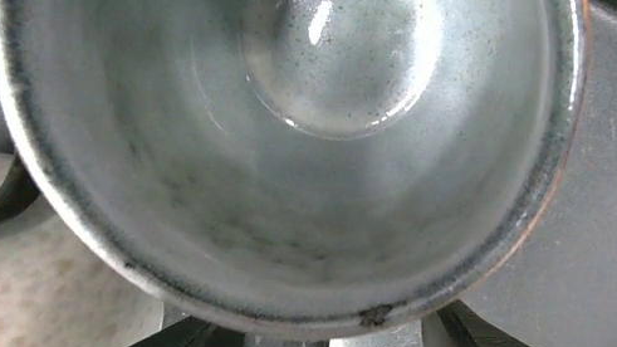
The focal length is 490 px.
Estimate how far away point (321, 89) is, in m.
0.142
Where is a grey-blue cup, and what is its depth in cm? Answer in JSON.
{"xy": [303, 130], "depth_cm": 14.5}
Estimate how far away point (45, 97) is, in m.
0.071
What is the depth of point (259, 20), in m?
0.133
